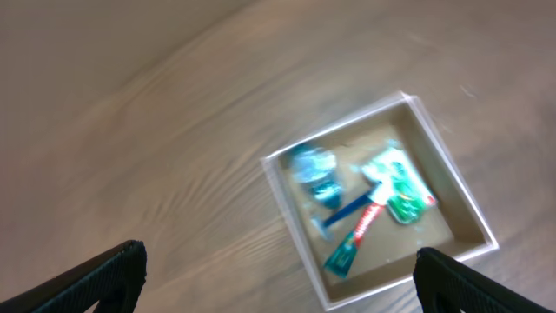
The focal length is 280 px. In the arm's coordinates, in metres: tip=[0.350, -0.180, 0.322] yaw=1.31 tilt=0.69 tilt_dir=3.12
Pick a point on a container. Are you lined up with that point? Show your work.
Container: pixel (453, 229)
Spot straight below the gripper: (321, 227)
Error right in the image ≈ 0.172 m
Error up in the image ≈ -0.001 m
Image right, in the arm's axes = (cos(yaw), sin(yaw)) = (cos(1.31), sin(1.31)) = (0.258, 0.966)
Image up, in the arm's axes = (-sin(yaw), cos(yaw)) = (-0.966, 0.258)
Move = error right × image right + error up × image up = 0.172 × (0.258, 0.966) + (-0.001) × (-0.966, 0.258) = (0.045, 0.166) m
Goal = tip + move = (0.350, -0.180) + (0.045, 0.166) = (0.395, -0.014) m
Length of the move = √(0.045² + 0.166²) = 0.172 m
Lined up (within 0.02 m)? 0.172 ≥ 0.02, so no
